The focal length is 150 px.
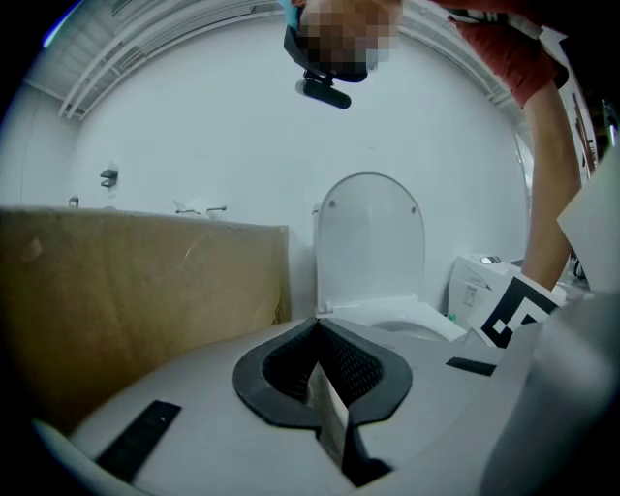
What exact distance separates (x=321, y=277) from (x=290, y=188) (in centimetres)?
39.9

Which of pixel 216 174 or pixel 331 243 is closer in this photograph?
pixel 331 243

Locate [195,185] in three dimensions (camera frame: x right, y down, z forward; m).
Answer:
(-0.535, -0.275, 0.523)

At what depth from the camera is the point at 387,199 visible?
414mm

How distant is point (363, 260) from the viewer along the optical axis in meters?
0.42

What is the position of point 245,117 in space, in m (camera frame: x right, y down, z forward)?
(-0.321, -0.605, 0.515)

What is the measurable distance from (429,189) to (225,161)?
40.49 inches

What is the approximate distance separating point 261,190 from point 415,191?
748 millimetres

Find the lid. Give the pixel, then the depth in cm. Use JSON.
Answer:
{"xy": [370, 238], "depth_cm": 41.6}

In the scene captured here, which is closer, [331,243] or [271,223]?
[331,243]

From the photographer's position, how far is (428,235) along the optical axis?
0.68 metres

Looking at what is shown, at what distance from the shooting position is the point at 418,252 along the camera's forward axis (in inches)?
16.70

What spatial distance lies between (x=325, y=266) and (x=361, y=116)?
755 mm

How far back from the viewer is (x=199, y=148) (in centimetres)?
50.6

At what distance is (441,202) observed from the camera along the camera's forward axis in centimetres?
66.3

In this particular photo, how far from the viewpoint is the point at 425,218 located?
0.67 metres

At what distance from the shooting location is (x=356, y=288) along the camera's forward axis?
1.363 ft
